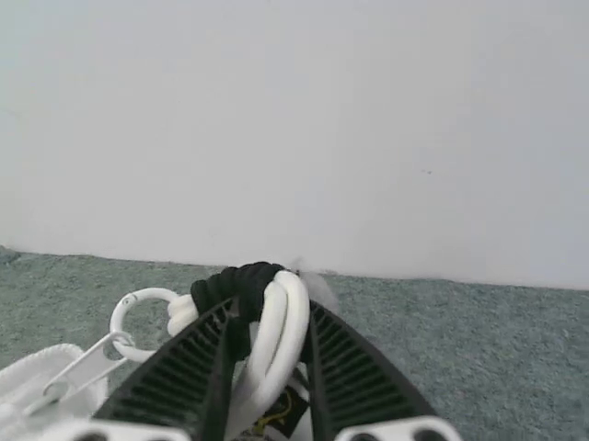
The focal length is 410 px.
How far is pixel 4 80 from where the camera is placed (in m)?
0.39

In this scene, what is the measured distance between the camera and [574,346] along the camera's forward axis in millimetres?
367

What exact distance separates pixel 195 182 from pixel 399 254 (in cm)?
22.5

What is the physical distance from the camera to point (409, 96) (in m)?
0.35

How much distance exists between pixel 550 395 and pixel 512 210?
0.16 metres

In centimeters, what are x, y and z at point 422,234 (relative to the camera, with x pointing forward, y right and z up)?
(42.0, 12.0, -1.4)

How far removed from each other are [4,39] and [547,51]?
459 millimetres

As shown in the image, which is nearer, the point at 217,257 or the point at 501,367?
the point at 501,367

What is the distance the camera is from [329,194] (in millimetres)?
411

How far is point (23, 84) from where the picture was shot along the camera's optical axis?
1.277 ft

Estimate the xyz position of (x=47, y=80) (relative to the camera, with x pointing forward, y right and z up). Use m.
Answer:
(0.385, -0.238, 0.130)

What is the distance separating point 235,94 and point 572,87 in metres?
0.28

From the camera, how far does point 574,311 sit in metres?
0.40

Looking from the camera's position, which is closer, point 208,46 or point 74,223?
point 208,46

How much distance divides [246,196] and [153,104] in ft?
0.40

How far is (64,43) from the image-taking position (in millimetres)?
367

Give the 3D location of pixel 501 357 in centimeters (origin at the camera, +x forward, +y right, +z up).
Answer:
(36.1, 17.0, -11.9)

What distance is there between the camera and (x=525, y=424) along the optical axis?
0.31m

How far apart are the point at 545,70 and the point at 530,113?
0.114 feet

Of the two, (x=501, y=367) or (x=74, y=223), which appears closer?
(x=501, y=367)

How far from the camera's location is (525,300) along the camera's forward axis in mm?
419
